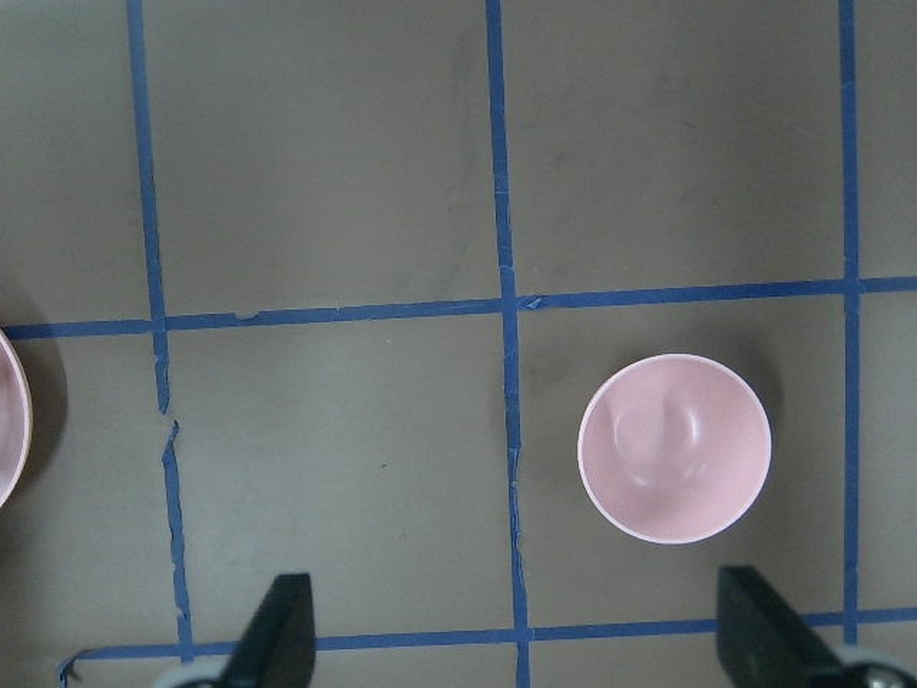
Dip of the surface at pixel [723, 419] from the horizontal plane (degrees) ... 61
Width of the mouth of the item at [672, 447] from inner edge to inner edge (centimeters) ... 11
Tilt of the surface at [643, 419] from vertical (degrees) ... 87
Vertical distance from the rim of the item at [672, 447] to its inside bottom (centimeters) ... 5
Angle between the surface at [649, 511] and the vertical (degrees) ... 18
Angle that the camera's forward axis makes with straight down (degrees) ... 5
